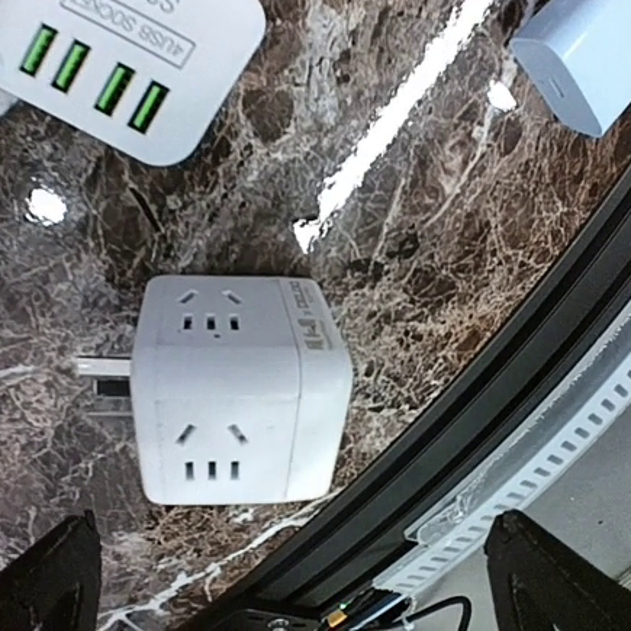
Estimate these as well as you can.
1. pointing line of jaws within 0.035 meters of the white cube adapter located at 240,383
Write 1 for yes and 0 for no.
1
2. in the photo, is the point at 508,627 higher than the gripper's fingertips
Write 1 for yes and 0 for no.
0
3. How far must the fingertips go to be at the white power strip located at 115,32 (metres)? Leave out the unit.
0.120
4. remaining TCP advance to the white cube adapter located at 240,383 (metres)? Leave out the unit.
0.038
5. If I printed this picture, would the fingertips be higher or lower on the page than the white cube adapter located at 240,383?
lower
